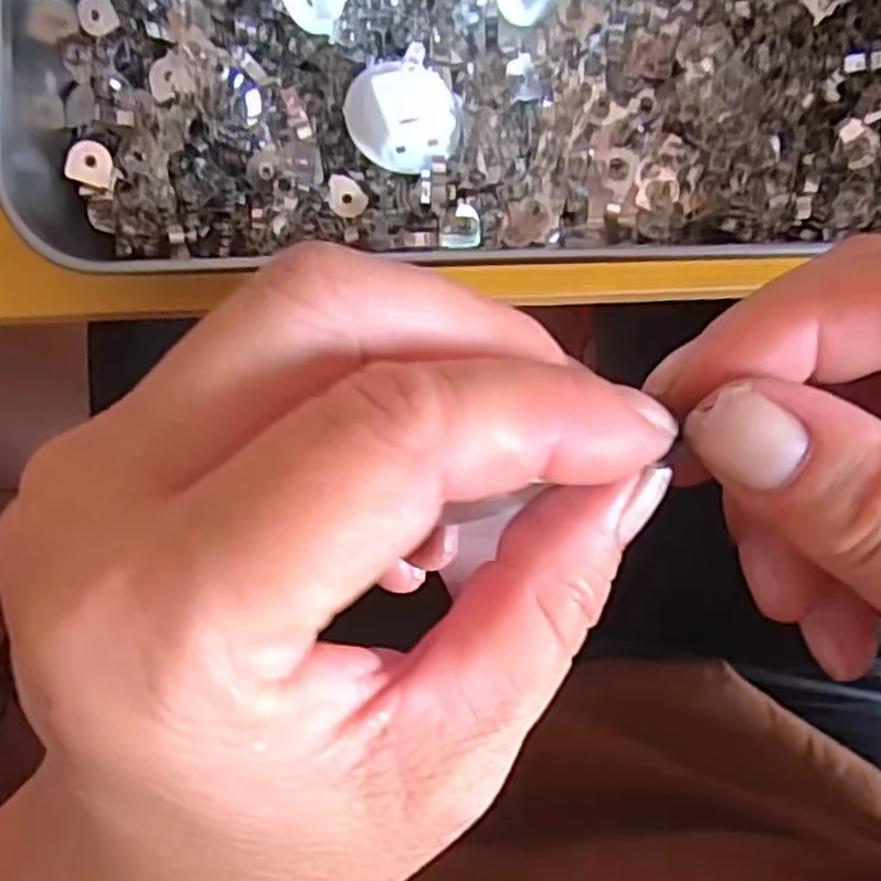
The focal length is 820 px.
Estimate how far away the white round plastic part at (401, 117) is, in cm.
23.1
